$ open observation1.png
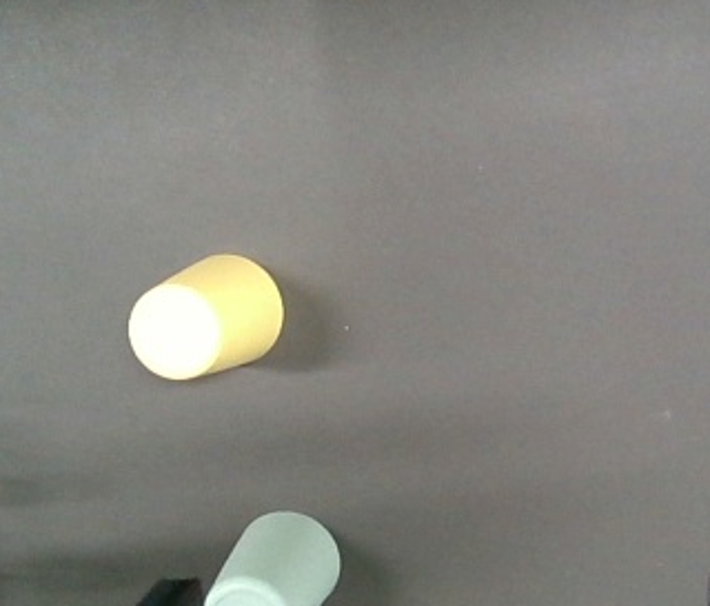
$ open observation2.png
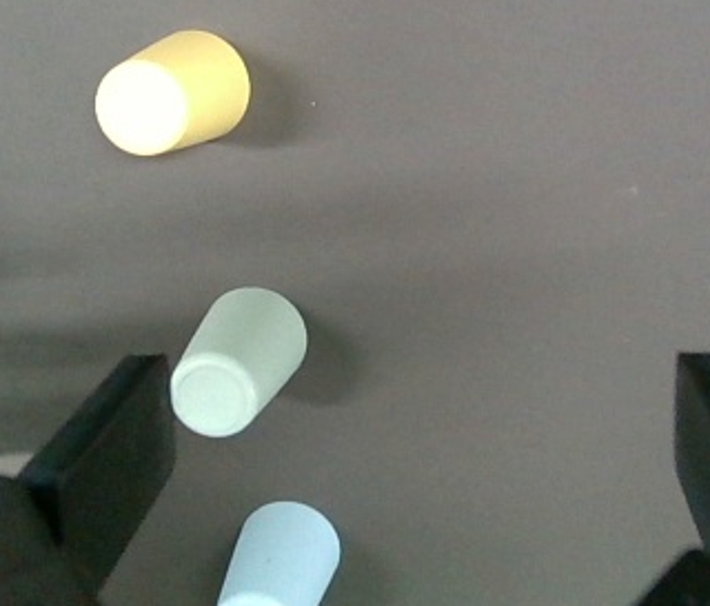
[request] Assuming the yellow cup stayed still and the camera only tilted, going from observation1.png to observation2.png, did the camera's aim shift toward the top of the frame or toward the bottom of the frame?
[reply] toward the bottom of the frame
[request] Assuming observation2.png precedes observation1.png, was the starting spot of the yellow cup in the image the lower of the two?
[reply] no
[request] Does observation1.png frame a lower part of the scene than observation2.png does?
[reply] no
